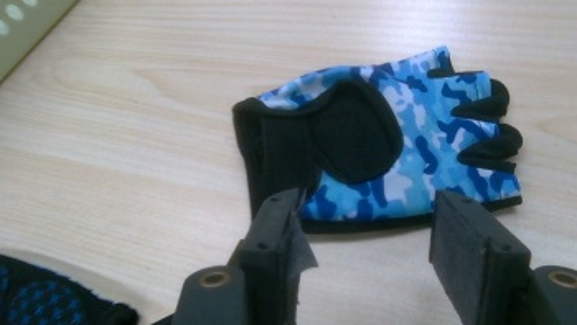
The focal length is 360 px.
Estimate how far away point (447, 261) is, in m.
0.090
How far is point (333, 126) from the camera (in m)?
0.166
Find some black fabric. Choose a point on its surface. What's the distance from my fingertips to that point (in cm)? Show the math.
Where the fingertips would meet: at (362, 220), depth ≈ 11.2 cm
Black fabric: at (338, 136), depth ≈ 16.4 cm
Ahead = object depth - fingertip depth = 16.4 - 11.2 = 5.2 cm
Right of the fingertips ≈ -0.6 cm
Down from the fingertips ≈ -3.5 cm
Total distance = √(ahead² + right² + down²) = √(5.2² + (-0.6)² + (-3.5)²) = 6.3 cm
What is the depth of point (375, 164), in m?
0.152
